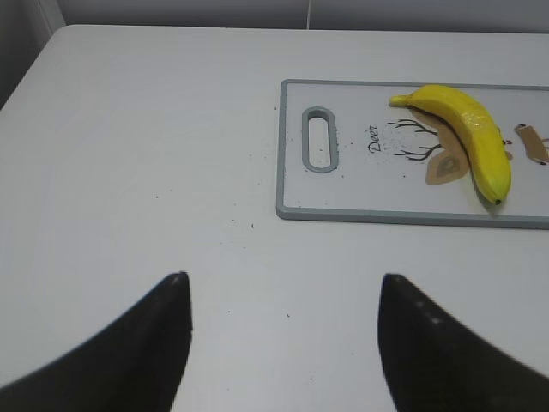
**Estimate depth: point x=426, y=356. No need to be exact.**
87 millimeters

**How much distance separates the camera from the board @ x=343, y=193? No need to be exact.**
440 millimeters

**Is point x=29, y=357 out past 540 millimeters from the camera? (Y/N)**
N

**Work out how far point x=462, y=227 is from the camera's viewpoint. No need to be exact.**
420 millimeters

